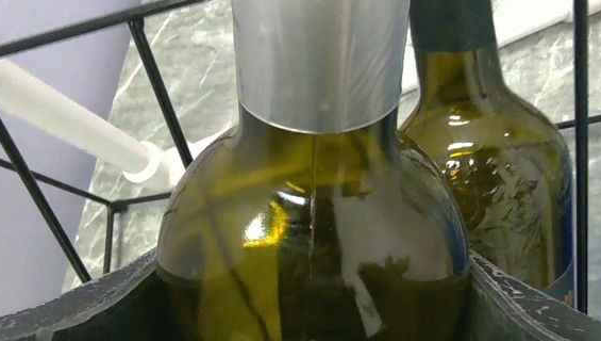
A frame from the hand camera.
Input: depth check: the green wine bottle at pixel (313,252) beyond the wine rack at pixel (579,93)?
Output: nope
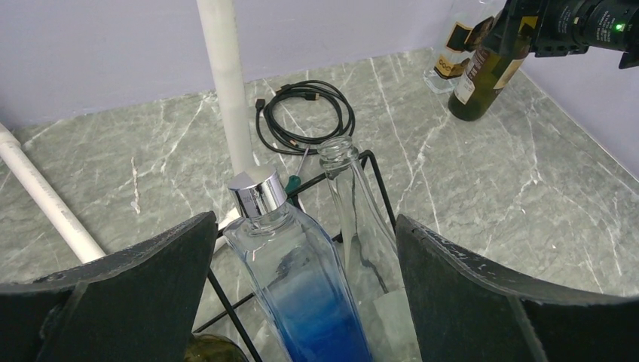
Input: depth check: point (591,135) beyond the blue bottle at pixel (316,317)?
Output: yep
